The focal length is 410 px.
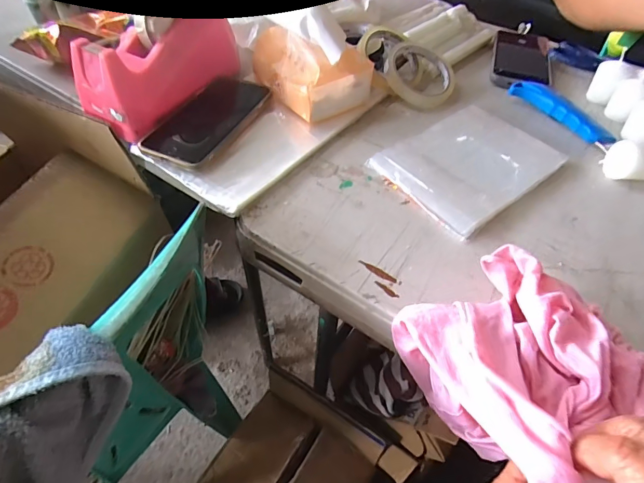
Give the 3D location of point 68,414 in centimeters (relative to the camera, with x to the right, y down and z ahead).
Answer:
(-15.2, 10.4, 24.4)

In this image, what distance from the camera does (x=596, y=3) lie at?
0.67 metres

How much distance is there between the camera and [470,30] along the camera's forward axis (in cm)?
62.3

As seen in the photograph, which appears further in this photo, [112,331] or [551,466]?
[112,331]

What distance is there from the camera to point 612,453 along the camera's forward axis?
0.614 ft

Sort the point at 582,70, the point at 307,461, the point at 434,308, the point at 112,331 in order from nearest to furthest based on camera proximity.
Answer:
the point at 112,331
the point at 434,308
the point at 582,70
the point at 307,461

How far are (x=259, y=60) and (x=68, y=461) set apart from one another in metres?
0.45

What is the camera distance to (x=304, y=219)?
15.08 inches

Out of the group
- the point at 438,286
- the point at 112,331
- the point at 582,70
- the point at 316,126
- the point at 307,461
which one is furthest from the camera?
the point at 307,461

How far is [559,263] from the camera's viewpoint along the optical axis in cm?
35.8

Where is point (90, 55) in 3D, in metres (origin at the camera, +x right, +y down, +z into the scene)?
(-0.223, -0.180, 0.393)

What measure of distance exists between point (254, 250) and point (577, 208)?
1.068 ft

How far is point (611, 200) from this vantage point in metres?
0.42

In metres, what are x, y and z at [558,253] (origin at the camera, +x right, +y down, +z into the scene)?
(0.213, 0.011, 0.366)

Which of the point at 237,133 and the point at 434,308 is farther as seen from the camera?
the point at 237,133

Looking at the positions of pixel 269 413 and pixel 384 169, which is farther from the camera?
pixel 269 413

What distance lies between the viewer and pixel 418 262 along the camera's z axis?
1.168 ft

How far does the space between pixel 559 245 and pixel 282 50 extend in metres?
0.37

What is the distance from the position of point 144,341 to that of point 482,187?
1.435 ft

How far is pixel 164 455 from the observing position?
919 mm

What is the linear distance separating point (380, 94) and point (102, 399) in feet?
1.45

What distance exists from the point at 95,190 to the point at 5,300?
15.9cm

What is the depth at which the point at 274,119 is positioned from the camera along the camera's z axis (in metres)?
0.47
